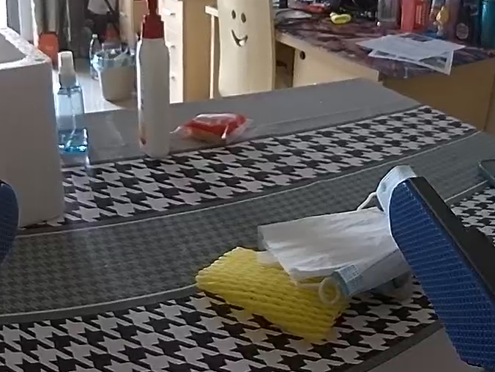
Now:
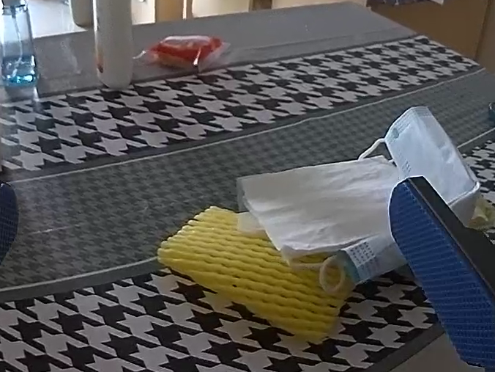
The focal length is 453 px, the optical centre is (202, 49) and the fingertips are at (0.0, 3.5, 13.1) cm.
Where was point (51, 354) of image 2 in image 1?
[112, 353]
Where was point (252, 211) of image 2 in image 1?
[269, 249]
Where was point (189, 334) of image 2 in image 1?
[219, 338]
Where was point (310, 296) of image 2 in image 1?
[312, 307]
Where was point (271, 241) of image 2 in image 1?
[283, 268]
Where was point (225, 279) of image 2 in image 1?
[246, 295]
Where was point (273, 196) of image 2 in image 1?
[286, 238]
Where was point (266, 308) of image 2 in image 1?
[277, 316]
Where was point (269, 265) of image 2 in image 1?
[281, 286]
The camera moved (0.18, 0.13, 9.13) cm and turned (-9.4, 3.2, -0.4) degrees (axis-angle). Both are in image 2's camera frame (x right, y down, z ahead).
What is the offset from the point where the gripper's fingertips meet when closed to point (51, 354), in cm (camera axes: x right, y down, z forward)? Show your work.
Match in image 1: (112, 353)
Lens distortion: noticeable, but triangulation still works here
Corrected for the turn = (112, 353) rotated by (9.4, -3.2, 0.4) degrees = (93, 257)
Disparity in y = 257 - 354 = -97 px
Pixels from centre = 257 - 49 = 208 px
Depth = (focal length * move down - pixels from centre * move ahead) / disparity = (453 * 0.13 - 208 * 9.13) / (-97) = (58.89 - 1899.04) / (-97) = -1840.15 / (-97) = 19.0 cm
Right of the camera: about -8.0 cm
Down from the camera: about 16.1 cm
From the fingertips = (right, down, depth) - fingertips = (-8.0, 16.1, 19.0) - (0.0, 3.5, 13.1) = (-8.0, 12.6, 5.9) cm
Would closing now pinch that exact spot? no
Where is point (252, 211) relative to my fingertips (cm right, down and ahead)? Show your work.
Match in image 1: (269, 249)
Lens distortion: too large to triangulate
Estimated depth: about 27.4 cm
Right of the camera: about 3.2 cm
Down from the camera: about 10.3 cm
From the fingertips = (right, down, depth) - fingertips = (3.2, 10.3, 27.4) - (0.0, 3.5, 13.1) = (3.2, 6.8, 14.3) cm
Would closing now pinch that exact spot? no
